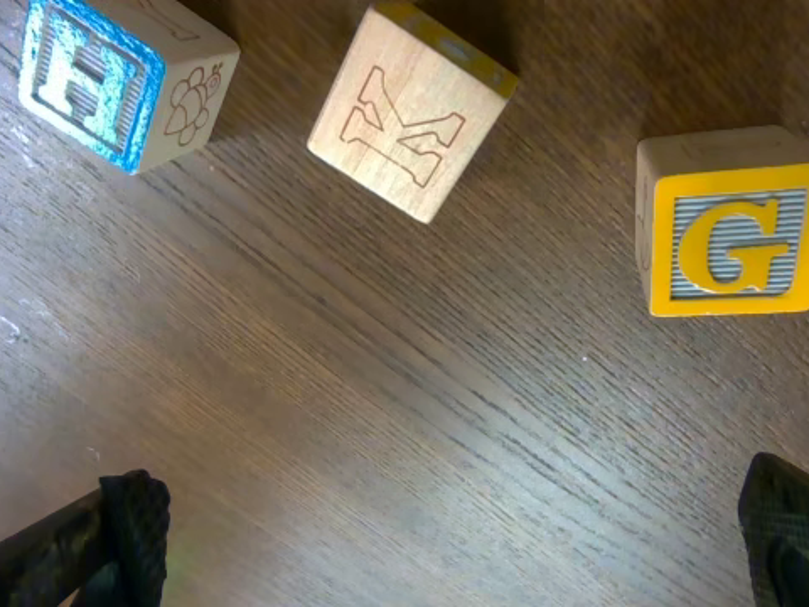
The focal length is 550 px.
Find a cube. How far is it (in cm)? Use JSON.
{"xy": [737, 186], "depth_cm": 10.0}
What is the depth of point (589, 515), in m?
0.188
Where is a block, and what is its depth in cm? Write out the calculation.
Pixel: (420, 95)
Opposite edges: (343, 67), (475, 152)
Size in the image = √((475 − 343)² + (152 − 67)²) = 157 px
Physical size ≈ 3.0 cm
Depth = focal length × physical size / size in the image = 550 × 3.0 / 157 = 10.5 cm
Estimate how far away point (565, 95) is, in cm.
12.5
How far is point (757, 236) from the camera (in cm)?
10.3
